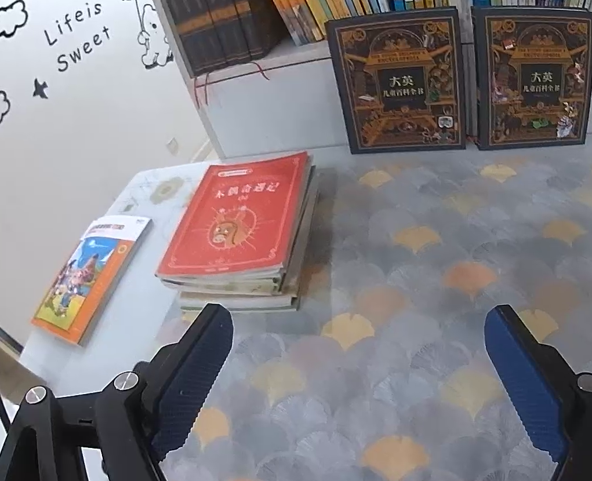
I'd like the distance from the camera to point x=450, y=33. Tell me briefly. Roughly 16.0 inches.
Point x=340, y=262 and point x=204, y=420: which of them is farther from the lens? Answer in a sentence. My answer is point x=340, y=262.
camera-to-point x=405, y=94 minus camera-to-point x=557, y=232? Tell me briefly. 5.7 inches more distance.
In this picture, how far from the camera is point x=482, y=278? Tell me briefly. Roughly 13.9 inches from the viewpoint.
Is point x=334, y=32 at less than 8.8 inches from the camera? (yes/no) no
Compute the norm of the vector from point x=557, y=232 to point x=450, y=33. Tell me briefly. About 12.2 inches, straight-line.
